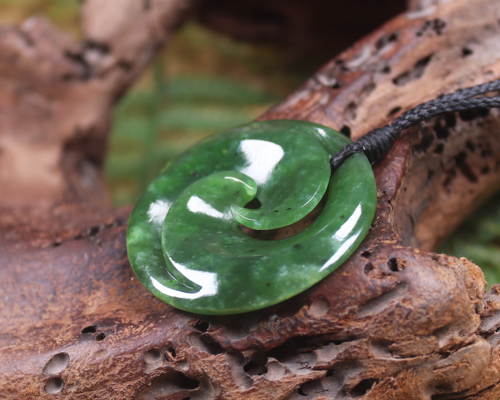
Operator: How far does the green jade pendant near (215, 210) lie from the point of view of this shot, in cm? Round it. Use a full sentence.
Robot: The camera sees the green jade pendant near (215, 210) at a depth of 12 cm.
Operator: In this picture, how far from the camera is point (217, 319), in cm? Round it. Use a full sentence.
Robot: In this image, the depth of point (217, 319) is roughly 11 cm.
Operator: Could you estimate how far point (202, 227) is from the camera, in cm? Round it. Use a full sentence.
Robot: Measured from the camera, point (202, 227) is 11 cm away.
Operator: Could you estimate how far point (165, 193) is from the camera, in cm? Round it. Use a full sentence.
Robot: The camera's distance to point (165, 193) comes out to 12 cm.
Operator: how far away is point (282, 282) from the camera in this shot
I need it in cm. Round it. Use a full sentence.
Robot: The camera's distance to point (282, 282) comes out to 10 cm.
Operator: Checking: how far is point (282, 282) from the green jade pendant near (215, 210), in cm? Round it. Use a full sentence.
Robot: distance from point (282, 282) to the green jade pendant near (215, 210) is roughly 2 cm
